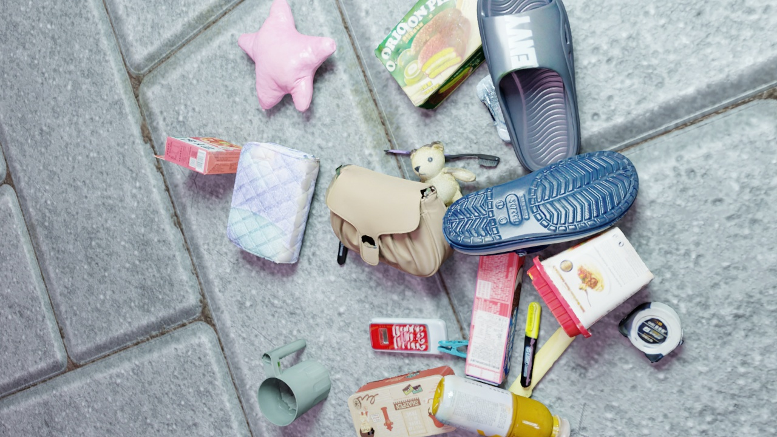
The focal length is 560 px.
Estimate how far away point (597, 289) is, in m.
0.656
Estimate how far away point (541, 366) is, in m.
0.790
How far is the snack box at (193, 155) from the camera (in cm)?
99.4
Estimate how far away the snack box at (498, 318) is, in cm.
80.0
